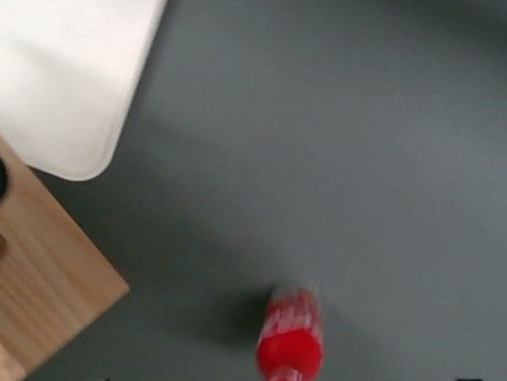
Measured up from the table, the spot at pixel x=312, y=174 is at 0.0 cm.
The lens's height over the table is 54.0 cm.
